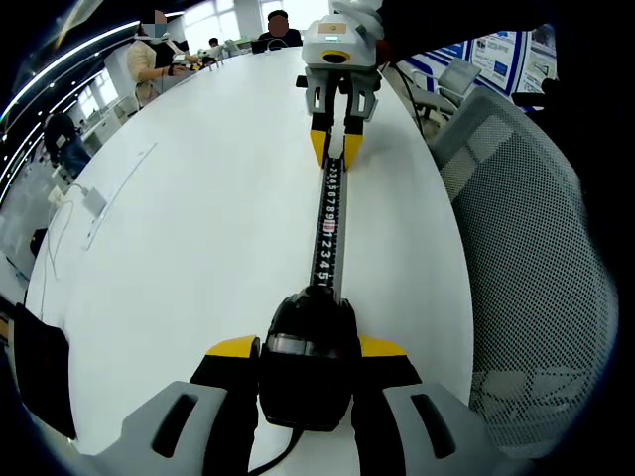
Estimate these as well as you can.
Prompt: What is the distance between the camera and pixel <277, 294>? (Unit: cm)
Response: 19.0 cm

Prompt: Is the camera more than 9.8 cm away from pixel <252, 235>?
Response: Yep

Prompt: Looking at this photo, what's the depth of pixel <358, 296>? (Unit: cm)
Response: 18.4 cm

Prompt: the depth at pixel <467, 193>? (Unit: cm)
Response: 22.8 cm

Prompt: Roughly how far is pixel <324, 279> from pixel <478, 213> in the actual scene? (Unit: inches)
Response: 8.4 in

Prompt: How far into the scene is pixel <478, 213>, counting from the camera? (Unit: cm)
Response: 20.4 cm

